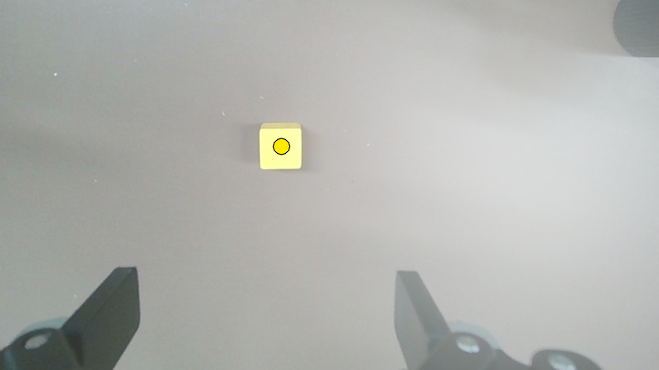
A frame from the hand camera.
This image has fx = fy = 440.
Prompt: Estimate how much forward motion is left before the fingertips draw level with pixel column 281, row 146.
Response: About 0.358 m.

